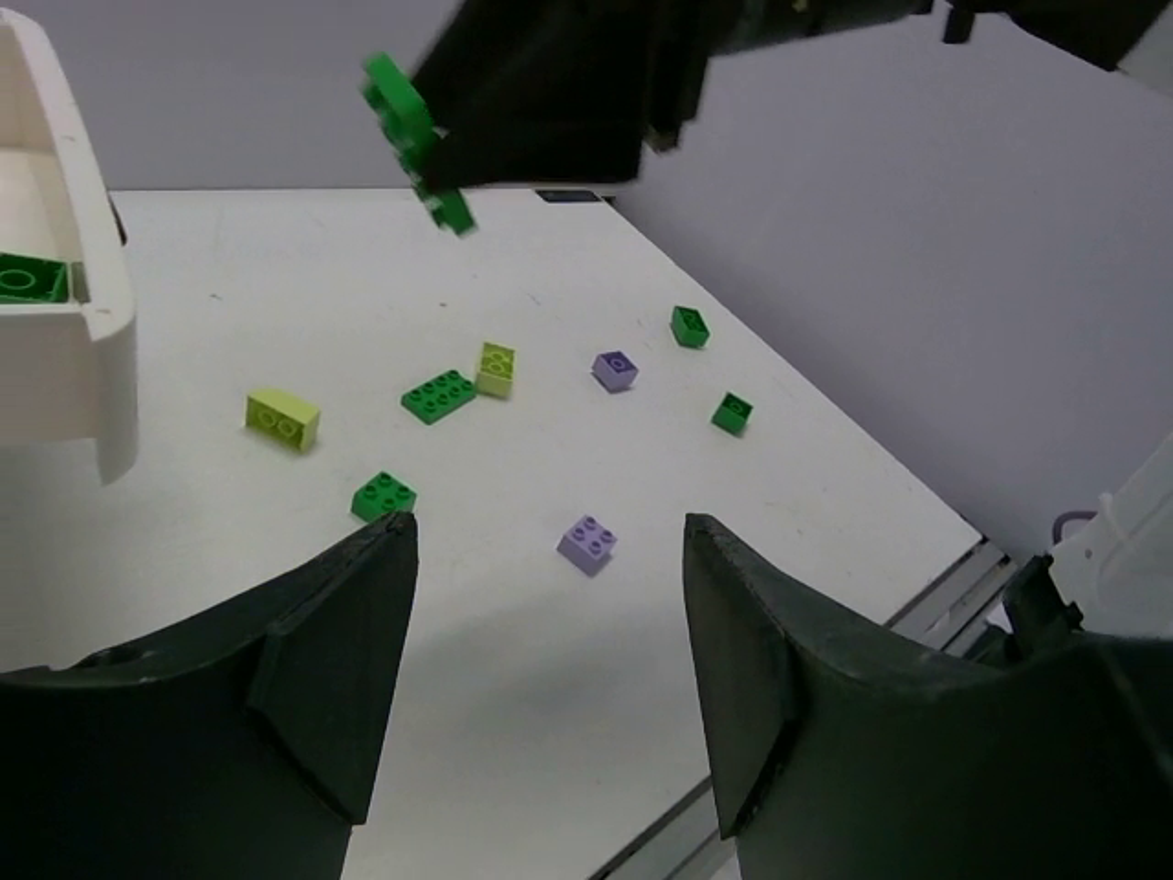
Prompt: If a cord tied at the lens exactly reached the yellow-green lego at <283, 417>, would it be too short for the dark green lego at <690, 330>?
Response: Yes

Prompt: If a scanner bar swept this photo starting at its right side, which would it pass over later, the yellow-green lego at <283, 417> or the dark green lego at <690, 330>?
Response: The yellow-green lego

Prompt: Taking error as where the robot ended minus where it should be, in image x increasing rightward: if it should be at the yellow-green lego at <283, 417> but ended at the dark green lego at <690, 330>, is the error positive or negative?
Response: Positive

